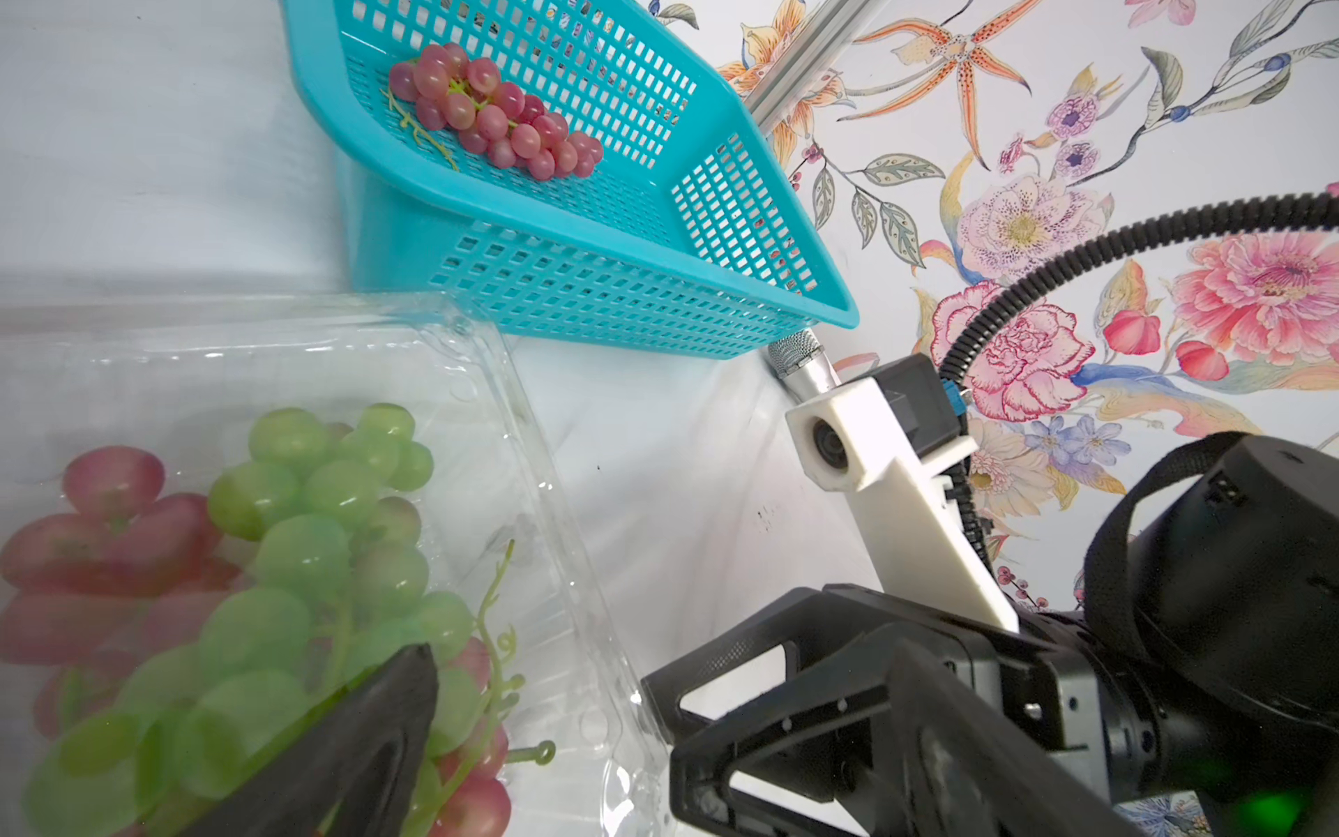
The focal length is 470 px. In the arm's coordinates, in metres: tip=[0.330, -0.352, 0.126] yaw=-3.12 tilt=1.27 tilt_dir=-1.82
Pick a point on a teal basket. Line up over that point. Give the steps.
Teal basket: pixel (708, 207)
Spot straight below the gripper: (451, 738)
Gap right in the image ≈ 0.107 m
Gap up in the image ≈ 0.388 m
Image right, in the arm's axes = (cos(yaw), sin(yaw)) = (cos(-3.12), sin(-3.12)) = (-1.000, -0.022)
Image up, in the arm's axes = (-sin(yaw), cos(yaw)) = (0.022, -1.000)
Move = gap right × image right + gap up × image up = 0.107 × (-1.000, -0.022) + 0.388 × (0.022, -1.000) = (-0.098, -0.390) m
Goal = tip + move = (0.330, -0.352) + (-0.098, -0.390) = (0.232, -0.742) m
Length of the move = √((-0.098)² + (-0.390)²) = 0.402 m
Lined up already (within 0.02 m)? 0.402 ≥ 0.02, so no
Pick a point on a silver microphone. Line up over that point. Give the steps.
Silver microphone: pixel (797, 358)
Spot straight below the gripper: (451, 738)
Gap right in the image ≈ 0.223 m
Gap up in the image ≈ 0.286 m
Image right, in the arm's axes = (cos(yaw), sin(yaw)) = (cos(-3.12), sin(-3.12)) = (-1.000, -0.022)
Image up, in the arm's axes = (-sin(yaw), cos(yaw)) = (0.022, -1.000)
Move = gap right × image right + gap up × image up = 0.223 × (-1.000, -0.022) + 0.286 × (0.022, -1.000) = (-0.217, -0.291) m
Goal = tip + move = (0.330, -0.352) + (-0.217, -0.291) = (0.113, -0.643) m
Length of the move = √((-0.217)² + (-0.291)²) = 0.363 m
Lined up already (within 0.02 m)? 0.363 ≥ 0.02, so no
